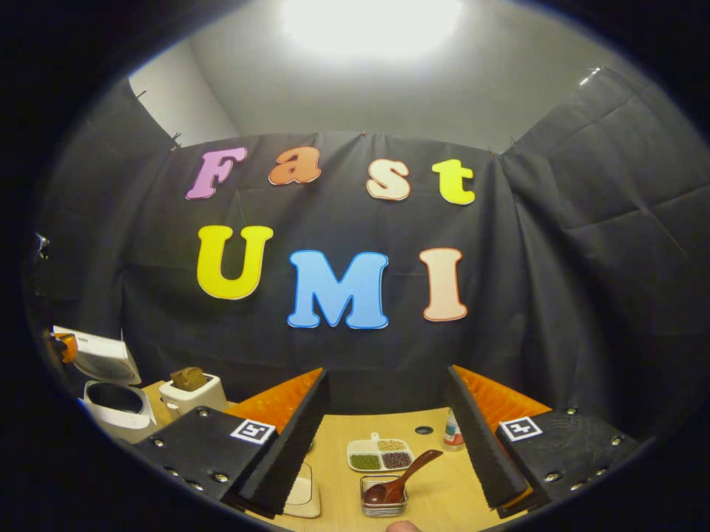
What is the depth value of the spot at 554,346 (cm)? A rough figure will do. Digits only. 51
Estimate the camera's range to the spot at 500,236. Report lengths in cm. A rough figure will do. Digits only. 82
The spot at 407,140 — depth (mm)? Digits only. 1019
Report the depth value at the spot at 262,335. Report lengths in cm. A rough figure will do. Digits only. 75
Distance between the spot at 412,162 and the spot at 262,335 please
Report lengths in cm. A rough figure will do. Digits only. 102
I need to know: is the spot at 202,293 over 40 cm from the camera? Yes.
